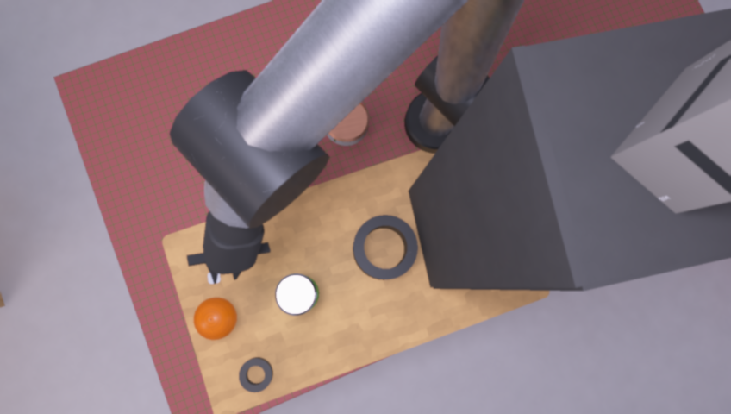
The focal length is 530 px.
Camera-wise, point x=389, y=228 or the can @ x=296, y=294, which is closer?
the can @ x=296, y=294
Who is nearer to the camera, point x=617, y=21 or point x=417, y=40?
point x=417, y=40
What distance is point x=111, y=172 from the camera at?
97.2 cm
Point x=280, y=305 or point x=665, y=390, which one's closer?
point x=280, y=305
